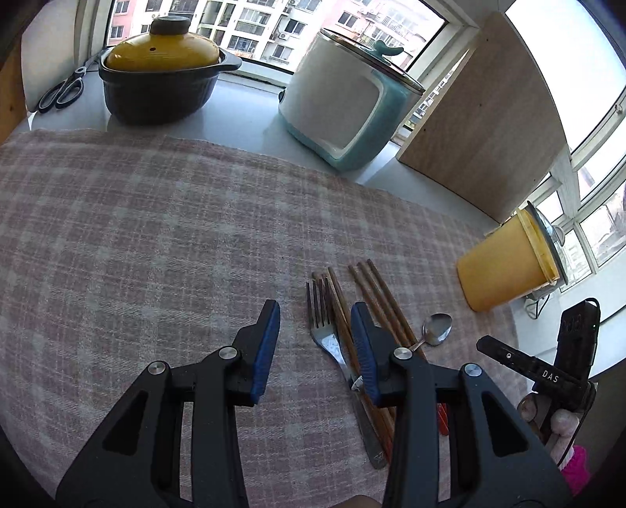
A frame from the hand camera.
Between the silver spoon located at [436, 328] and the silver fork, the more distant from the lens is the silver spoon.
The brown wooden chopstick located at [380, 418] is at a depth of 15.3 cm.
